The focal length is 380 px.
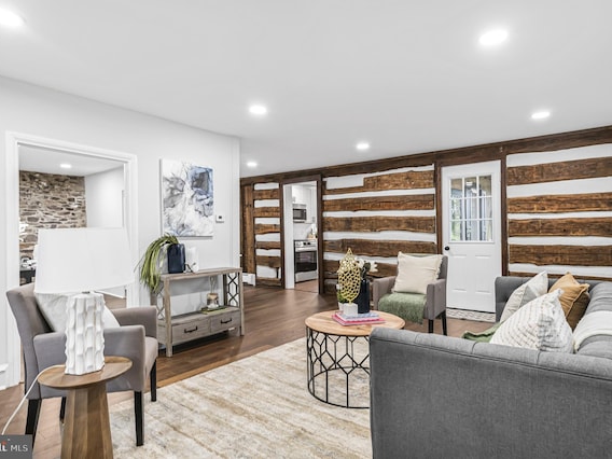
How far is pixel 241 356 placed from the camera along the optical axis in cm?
352

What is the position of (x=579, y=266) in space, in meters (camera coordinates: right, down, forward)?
(3.33, 0.45, 4.64)

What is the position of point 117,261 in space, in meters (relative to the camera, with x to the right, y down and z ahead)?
(-0.86, 0.15, 1.72)

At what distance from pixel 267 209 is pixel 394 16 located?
5809mm

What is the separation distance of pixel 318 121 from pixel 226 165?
1.26 metres

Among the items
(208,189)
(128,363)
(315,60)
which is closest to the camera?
(128,363)

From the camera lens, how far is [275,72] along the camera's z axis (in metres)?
2.81

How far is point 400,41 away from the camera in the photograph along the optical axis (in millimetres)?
2373

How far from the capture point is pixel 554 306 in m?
1.39

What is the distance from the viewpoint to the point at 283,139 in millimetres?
4873

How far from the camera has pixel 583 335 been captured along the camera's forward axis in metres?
1.49

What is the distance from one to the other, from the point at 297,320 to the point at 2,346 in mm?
3035

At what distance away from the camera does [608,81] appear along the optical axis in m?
3.08

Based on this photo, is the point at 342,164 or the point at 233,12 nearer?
the point at 233,12

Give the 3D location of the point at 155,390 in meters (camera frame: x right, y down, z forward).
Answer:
(-1.04, 1.11, 2.59)

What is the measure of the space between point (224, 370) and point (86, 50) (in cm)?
256

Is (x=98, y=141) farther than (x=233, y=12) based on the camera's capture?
Yes

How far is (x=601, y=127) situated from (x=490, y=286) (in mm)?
2287

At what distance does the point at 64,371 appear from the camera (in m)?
1.76

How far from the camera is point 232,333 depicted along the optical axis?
4313 millimetres

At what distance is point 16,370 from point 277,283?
5.05 metres

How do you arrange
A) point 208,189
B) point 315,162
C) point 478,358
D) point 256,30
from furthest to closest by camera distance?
point 315,162 → point 208,189 → point 256,30 → point 478,358

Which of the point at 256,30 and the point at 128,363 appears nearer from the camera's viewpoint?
the point at 128,363
